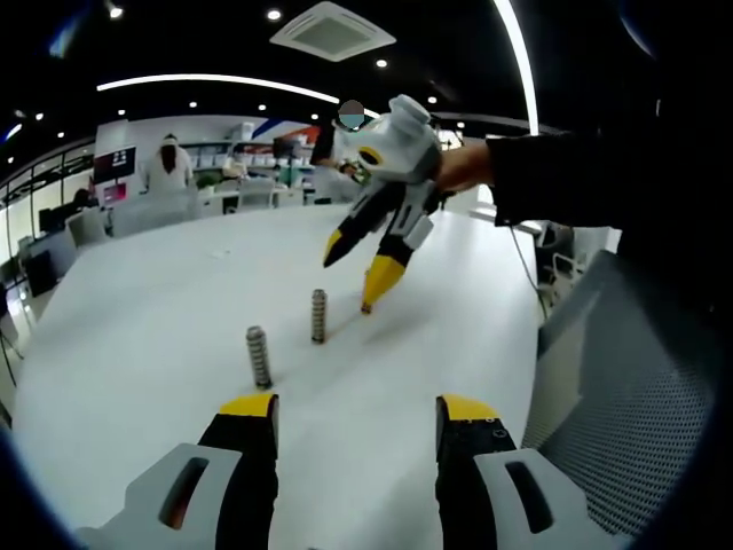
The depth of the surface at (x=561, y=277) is 2.87 m.
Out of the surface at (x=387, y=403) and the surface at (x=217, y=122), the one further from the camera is the surface at (x=217, y=122).
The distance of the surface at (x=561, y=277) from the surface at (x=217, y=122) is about 6.46 m.
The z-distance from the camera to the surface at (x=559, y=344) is 0.26 m.
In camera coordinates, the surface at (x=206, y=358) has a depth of 0.20 m.
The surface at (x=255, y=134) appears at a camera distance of 3.76 m.
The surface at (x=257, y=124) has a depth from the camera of 3.69 m.
